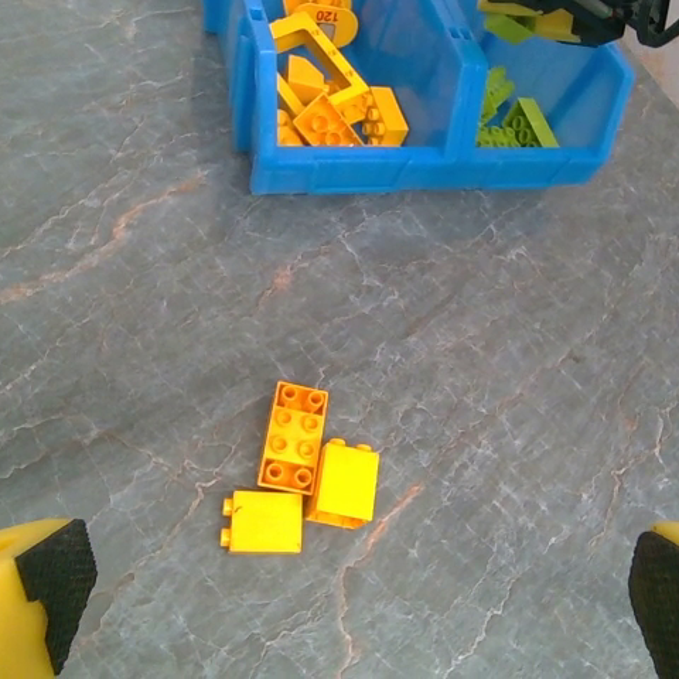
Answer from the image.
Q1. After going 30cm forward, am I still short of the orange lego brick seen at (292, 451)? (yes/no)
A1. no

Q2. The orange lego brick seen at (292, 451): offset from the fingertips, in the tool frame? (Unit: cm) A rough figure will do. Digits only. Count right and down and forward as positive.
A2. [-4, 12, 19]

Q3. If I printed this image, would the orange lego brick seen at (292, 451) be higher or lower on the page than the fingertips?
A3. higher

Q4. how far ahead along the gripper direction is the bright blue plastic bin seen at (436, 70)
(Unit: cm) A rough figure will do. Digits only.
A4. 39

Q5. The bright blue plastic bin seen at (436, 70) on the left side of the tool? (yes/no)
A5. no

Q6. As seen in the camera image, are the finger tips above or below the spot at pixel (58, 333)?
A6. below

